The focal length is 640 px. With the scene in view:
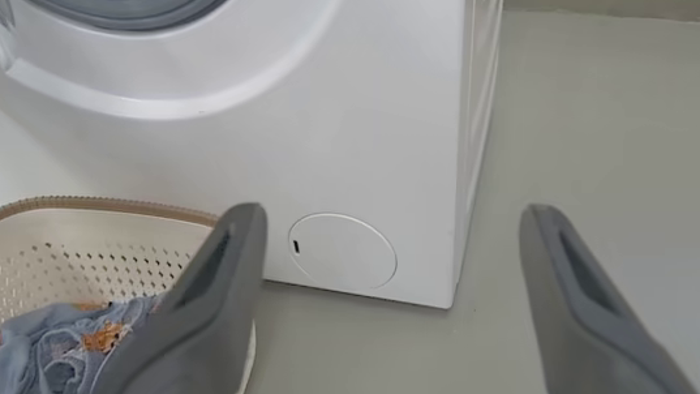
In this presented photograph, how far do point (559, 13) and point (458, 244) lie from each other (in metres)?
0.726

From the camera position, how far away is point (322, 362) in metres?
0.620

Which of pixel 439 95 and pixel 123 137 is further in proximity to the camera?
pixel 123 137

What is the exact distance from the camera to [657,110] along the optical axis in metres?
0.893

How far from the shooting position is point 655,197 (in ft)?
2.486

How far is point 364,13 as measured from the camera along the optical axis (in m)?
0.438

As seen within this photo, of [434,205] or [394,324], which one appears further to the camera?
[394,324]

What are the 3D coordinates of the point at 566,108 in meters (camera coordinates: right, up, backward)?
(0.307, 0.125, -0.914)

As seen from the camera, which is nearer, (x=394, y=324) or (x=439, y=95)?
(x=439, y=95)

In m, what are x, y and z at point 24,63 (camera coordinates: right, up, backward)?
(-0.293, 0.120, -0.580)

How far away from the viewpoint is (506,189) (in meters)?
0.785

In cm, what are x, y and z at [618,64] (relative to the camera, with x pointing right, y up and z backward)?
(42.2, 20.7, -99.9)

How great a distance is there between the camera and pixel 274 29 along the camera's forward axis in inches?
19.22

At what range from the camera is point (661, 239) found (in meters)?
0.706

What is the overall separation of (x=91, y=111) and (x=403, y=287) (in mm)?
323

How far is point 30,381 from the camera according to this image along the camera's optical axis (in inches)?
22.38

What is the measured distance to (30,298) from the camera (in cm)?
64.8

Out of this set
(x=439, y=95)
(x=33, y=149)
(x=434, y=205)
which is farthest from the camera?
(x=33, y=149)

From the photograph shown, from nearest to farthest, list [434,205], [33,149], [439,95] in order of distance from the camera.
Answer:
1. [439,95]
2. [434,205]
3. [33,149]

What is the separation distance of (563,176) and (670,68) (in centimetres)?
34.9

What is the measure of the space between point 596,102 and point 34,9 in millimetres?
728

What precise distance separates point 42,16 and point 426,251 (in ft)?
1.265

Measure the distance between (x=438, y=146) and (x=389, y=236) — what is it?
116mm
